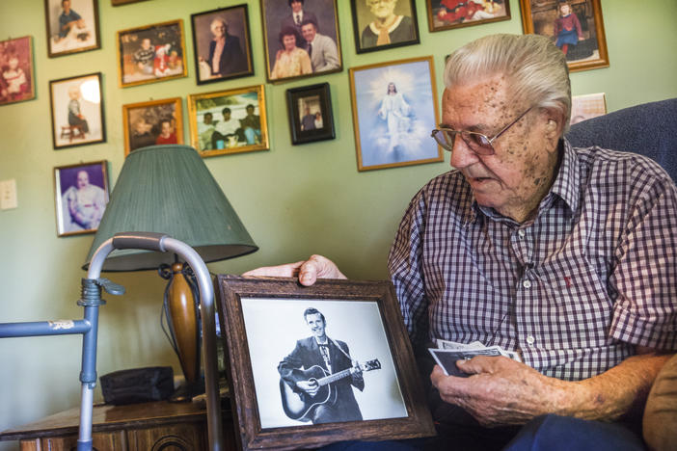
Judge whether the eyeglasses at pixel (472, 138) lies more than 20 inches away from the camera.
Yes
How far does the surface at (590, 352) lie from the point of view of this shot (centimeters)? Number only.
135.0
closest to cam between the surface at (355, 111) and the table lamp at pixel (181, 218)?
table lamp at pixel (181, 218)
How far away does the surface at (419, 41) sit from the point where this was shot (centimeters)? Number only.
202.5
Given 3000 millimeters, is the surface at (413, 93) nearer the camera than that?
Yes
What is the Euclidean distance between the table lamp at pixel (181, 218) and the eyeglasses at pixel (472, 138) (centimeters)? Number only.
65.0
